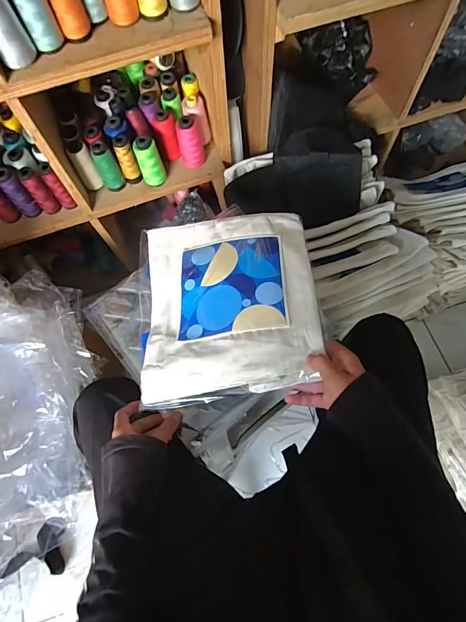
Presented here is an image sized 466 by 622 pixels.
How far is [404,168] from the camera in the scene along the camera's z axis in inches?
47.83

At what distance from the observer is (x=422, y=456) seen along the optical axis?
14.50 inches

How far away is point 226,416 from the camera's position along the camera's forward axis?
20.91 inches

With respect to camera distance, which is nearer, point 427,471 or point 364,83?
point 427,471

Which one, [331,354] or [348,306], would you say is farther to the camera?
[348,306]

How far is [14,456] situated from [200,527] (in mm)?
370

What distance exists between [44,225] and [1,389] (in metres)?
0.377

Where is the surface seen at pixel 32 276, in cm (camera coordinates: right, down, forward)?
(-40.9, -7.1, 76.2)

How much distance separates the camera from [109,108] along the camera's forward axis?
2.671 ft

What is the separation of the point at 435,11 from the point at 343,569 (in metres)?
0.920

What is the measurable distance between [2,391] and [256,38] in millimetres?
788

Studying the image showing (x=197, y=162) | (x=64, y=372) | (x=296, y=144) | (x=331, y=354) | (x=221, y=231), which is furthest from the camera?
(x=197, y=162)

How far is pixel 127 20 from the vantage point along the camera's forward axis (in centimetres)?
57.6

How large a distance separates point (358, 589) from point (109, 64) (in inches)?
29.53

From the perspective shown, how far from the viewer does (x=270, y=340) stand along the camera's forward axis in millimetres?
459

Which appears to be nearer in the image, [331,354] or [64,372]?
[331,354]

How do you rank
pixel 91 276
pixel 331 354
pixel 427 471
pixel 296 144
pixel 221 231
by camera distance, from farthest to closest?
1. pixel 91 276
2. pixel 296 144
3. pixel 221 231
4. pixel 331 354
5. pixel 427 471

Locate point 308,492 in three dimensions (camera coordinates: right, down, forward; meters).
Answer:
(0.092, 0.221, 0.453)

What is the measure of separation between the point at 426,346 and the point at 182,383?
834mm

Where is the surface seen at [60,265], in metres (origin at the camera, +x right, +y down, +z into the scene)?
(-0.513, -0.135, 1.109)

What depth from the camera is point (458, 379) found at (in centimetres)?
79.1

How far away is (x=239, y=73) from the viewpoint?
2.579 feet

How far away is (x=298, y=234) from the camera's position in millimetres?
568
